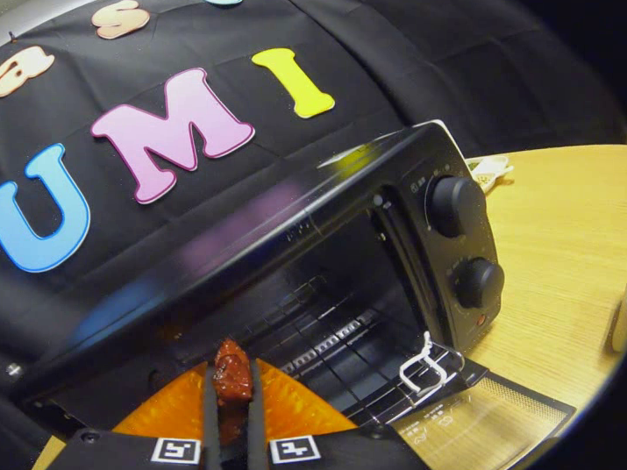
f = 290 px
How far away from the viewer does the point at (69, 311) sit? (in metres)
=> 0.489 m
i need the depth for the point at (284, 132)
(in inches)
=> 29.1 in
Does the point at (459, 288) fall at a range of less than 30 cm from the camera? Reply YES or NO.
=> YES
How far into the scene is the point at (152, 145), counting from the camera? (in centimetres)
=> 59.7 cm
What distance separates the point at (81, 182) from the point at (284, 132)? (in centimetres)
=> 55.6 cm
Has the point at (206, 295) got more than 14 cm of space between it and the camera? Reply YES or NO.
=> NO
